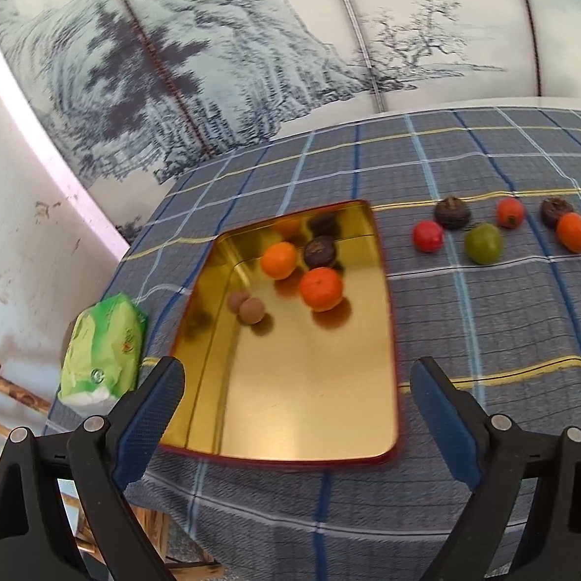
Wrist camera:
Determine the physical width of the orange located at column 319, row 285. Give it in centimeters. Leave out the unit. Answer: 3.7
Measure how far the dark fruit located at column 453, row 213 and the red tomato located at column 428, row 234 are from each other. Give it in centimeters. Leave out the unit. Answer: 4.2
What depth does the camera see the red tomato located at column 428, row 234 at (centimeters)? Leave out the unit. Answer: 26.3
